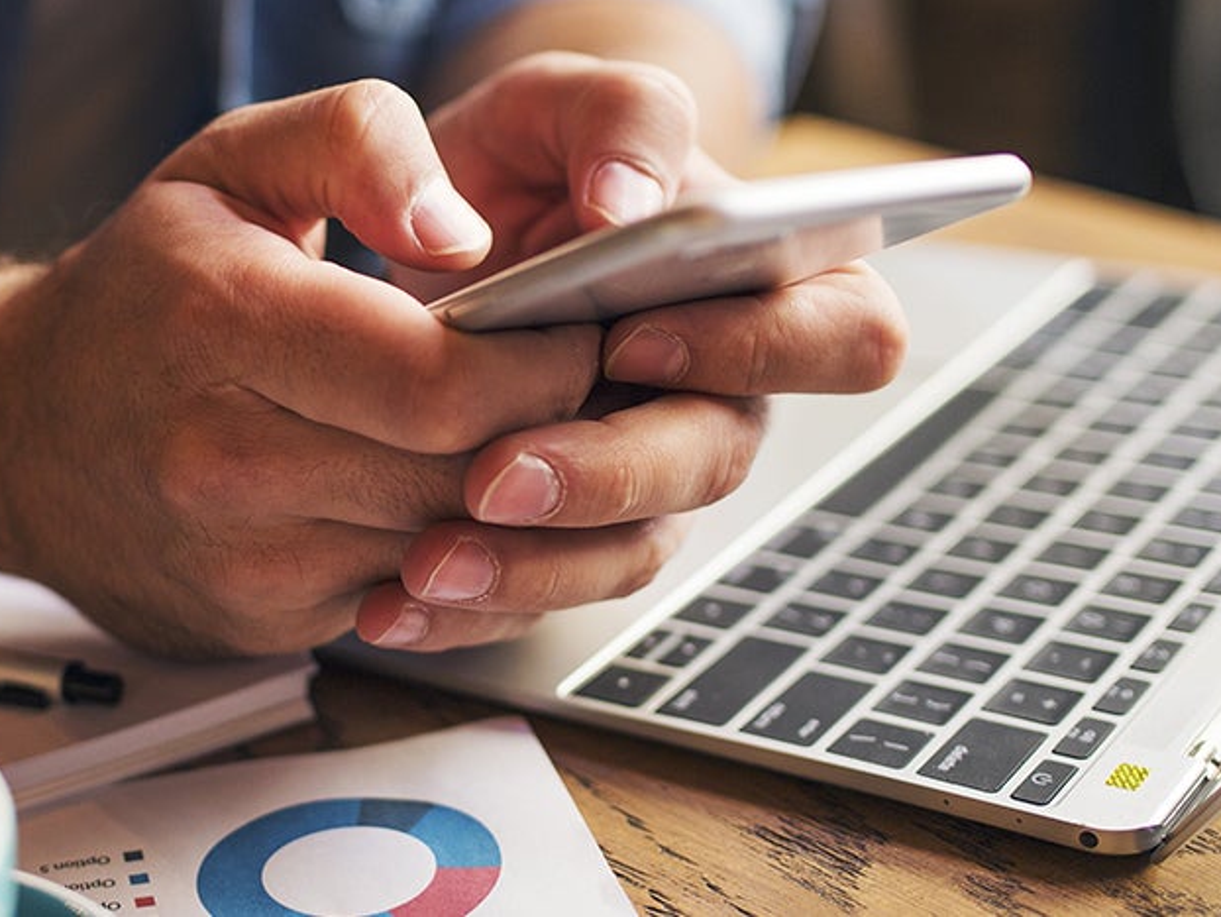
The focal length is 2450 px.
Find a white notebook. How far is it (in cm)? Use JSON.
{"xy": [36, 747], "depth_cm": 51.0}
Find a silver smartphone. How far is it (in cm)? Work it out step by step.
Pixel: (727, 242)
Opposite edges: (438, 313), (1021, 165)
Size in the image = sqrt((1021 - 438)^2 + (313 - 165)^2) = 601 px
Physical size ≈ 10.5 cm
Depth = focal length * physical size / size in the image = 2450 * 10.5 / 601 = 42.8 cm
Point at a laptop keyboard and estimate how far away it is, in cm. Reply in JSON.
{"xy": [1031, 544], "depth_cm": 57.2}
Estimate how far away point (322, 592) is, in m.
0.511
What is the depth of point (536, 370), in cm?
47.5
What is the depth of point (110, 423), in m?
0.509
